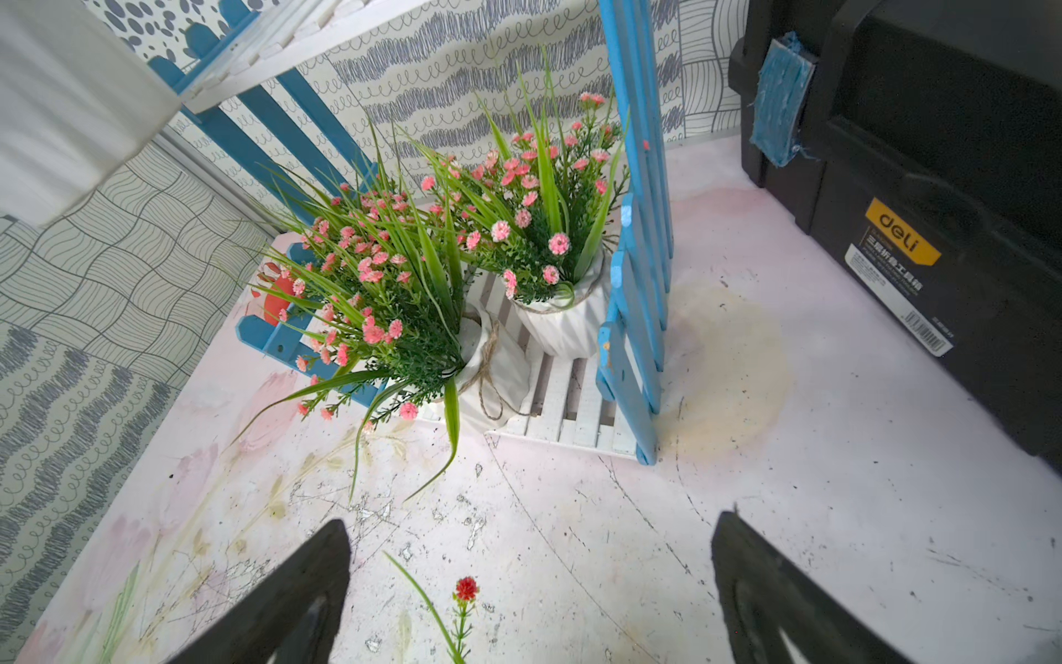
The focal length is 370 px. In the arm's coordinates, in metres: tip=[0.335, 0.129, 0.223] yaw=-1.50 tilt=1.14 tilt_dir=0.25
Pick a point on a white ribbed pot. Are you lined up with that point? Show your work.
White ribbed pot: at (562, 323)
Going straight down, the gripper lands at: (641, 594)
Error right in the image ≈ -0.022 m
Error up in the image ≈ 0.158 m
Image right, in the arm's axes = (cos(yaw), sin(yaw)) = (cos(-1.50), sin(-1.50)) = (0.071, -0.997)
Image up, in the arm's axes = (-sin(yaw), cos(yaw)) = (0.997, 0.071)
Move = error right * image right + error up * image up = -0.022 * (0.071, -0.997) + 0.158 * (0.997, 0.071) = (0.156, 0.033) m
New position = tip + move = (0.335, 0.129) + (0.156, 0.033) = (0.491, 0.162) m
Distance to move = sqrt(0.156^2 + 0.033^2) = 0.159 m
Lined up (within 0.02 m)? 0.159 >= 0.02, so no
